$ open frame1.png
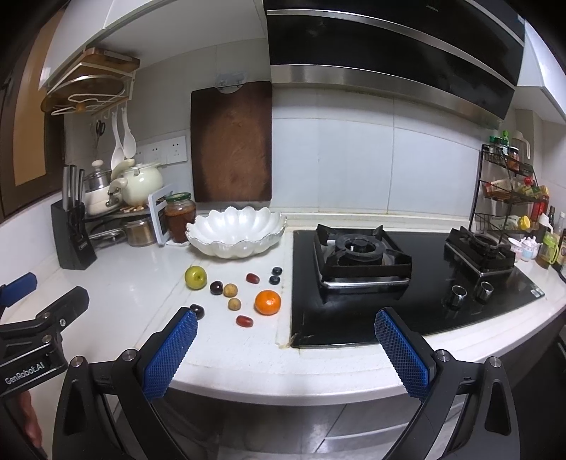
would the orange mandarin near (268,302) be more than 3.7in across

No

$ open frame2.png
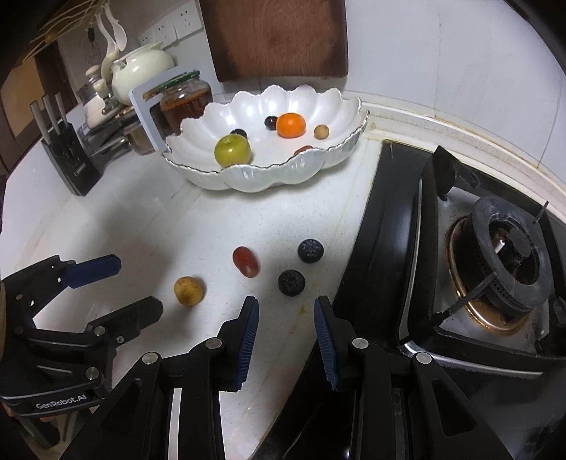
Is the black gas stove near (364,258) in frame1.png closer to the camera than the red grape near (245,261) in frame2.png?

No

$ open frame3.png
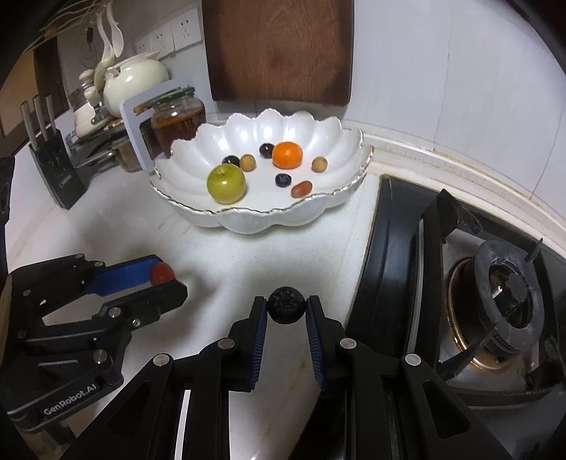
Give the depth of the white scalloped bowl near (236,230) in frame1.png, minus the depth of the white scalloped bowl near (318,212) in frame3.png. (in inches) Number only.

19.0

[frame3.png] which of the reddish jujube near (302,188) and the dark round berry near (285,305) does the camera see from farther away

reddish jujube

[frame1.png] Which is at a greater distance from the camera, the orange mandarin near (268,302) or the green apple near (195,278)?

green apple

